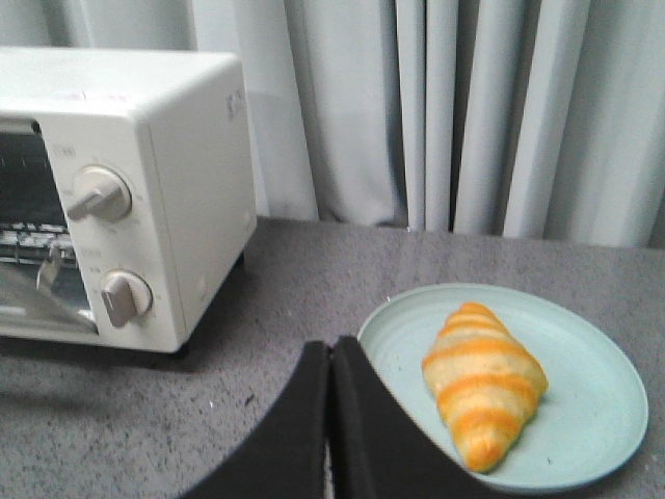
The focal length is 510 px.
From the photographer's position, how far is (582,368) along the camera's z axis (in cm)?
39.3

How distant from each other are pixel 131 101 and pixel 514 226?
1.444 ft

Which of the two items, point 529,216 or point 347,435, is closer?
point 347,435

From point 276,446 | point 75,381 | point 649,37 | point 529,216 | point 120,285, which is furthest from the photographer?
point 529,216

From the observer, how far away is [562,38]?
49.2 centimetres

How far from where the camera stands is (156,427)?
35.6cm

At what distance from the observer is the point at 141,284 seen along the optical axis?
35.7cm

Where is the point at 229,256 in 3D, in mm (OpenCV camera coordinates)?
(-99, 16, 470)

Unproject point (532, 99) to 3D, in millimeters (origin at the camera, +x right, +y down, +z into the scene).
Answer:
(202, -144, 527)

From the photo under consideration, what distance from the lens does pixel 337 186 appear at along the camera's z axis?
0.658 m

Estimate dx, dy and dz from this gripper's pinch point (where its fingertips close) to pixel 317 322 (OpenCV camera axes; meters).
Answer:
(-0.018, 0.044, 0.342)

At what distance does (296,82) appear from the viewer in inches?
23.75

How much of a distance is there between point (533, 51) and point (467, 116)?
9.0 cm

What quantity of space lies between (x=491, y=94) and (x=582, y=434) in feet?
1.112

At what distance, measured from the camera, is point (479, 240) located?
0.592m

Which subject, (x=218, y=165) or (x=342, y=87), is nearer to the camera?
(x=218, y=165)

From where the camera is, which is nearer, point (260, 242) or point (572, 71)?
point (572, 71)

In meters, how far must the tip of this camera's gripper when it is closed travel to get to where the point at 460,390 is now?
0.243

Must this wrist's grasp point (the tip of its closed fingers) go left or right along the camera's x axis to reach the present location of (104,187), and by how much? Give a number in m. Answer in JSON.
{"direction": "left", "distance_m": 0.146}

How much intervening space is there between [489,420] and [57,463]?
277 millimetres

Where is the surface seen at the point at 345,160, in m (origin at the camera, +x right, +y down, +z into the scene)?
(0.011, -0.098, 0.636)

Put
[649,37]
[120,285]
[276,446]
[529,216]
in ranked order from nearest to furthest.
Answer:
[276,446]
[120,285]
[649,37]
[529,216]

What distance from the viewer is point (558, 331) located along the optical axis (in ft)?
1.389

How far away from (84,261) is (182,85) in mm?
142

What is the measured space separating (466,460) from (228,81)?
13.67 inches

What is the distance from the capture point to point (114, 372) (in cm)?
40.4

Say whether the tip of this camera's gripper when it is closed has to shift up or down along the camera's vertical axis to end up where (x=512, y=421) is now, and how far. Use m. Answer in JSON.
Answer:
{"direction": "down", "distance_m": 0.083}
